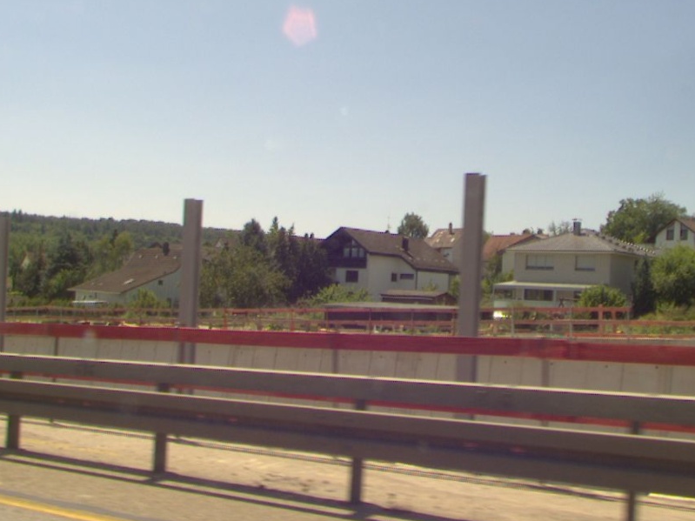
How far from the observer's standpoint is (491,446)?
3295 cm

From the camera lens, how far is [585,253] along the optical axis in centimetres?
7662

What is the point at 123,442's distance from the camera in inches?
344

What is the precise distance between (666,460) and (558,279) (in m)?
49.7

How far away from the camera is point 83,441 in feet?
28.7

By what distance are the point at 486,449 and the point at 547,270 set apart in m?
48.2

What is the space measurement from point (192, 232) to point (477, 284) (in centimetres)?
506

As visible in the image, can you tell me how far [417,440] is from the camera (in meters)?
34.7

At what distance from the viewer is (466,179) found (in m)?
11.1

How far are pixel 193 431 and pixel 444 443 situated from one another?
28.4 metres

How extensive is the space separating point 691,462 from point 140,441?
82.2 feet

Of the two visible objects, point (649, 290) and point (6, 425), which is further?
point (649, 290)

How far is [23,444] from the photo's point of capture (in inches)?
334

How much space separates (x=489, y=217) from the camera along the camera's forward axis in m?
11.3

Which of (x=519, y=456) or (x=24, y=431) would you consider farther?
(x=519, y=456)

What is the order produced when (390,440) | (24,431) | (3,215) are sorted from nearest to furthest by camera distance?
(24,431), (3,215), (390,440)

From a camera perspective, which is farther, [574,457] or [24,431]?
[574,457]

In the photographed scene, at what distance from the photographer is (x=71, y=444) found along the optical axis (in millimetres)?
8530

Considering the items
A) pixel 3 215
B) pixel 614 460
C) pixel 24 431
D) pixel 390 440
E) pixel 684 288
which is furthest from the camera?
pixel 684 288

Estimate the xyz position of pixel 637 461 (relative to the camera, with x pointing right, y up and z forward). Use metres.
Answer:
(10.27, -6.85, 29.98)

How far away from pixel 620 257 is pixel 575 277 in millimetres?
4322

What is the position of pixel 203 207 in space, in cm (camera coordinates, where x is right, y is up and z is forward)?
(-236, 83, 1403)

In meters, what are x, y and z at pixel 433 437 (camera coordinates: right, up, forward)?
(3.49, -6.88, 34.34)
